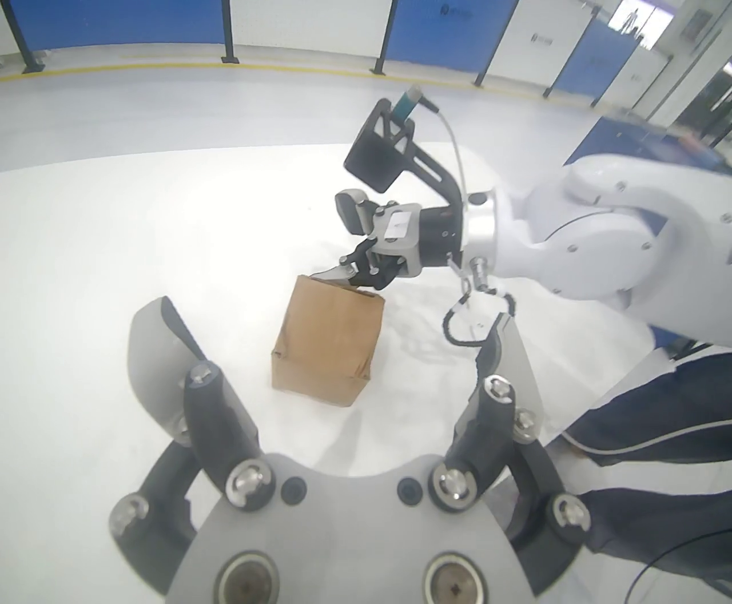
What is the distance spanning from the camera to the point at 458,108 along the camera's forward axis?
2.898m

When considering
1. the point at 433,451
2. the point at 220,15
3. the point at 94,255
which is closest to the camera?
the point at 433,451

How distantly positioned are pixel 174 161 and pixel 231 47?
2.872m

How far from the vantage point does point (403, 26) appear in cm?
257.6

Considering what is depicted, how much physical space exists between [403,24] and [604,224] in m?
3.623

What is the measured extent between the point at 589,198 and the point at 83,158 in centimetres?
213.5

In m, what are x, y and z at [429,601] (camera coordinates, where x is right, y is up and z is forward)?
(0.012, -0.050, 0.042)

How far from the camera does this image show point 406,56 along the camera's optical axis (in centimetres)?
285.1

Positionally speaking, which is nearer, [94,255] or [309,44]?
[94,255]

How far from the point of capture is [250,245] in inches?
14.21

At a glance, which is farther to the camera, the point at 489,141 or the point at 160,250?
the point at 489,141

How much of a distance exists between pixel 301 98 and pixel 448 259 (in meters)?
2.656

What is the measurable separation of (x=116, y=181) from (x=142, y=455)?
383 millimetres

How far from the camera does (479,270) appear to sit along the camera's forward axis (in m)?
0.222

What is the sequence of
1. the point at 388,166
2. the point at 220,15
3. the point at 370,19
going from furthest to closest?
the point at 370,19 > the point at 220,15 > the point at 388,166

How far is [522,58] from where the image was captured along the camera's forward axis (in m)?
3.273

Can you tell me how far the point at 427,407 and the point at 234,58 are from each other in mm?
3322

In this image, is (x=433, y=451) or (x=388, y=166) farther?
(x=433, y=451)

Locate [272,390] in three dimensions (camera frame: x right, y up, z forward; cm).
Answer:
(-8.1, -8.6, 26.5)

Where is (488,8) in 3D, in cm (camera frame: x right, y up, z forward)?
(142.5, 314.6, 266.1)

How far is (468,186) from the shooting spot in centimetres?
57.1

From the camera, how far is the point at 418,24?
260.0 centimetres

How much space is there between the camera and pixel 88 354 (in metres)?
0.246
